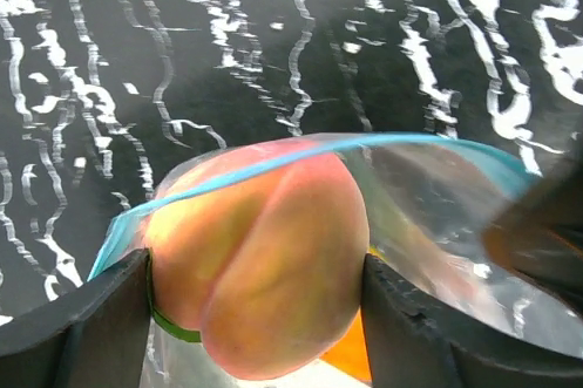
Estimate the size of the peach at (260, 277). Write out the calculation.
True size ≈ 6.5 cm
Edges: (161, 311), (367, 241)
Apparent size = sqrt((367 - 161)^2 + (311 - 241)^2) = 218 px
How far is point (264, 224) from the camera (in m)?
0.124
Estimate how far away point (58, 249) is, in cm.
30.0
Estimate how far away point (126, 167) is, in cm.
29.6
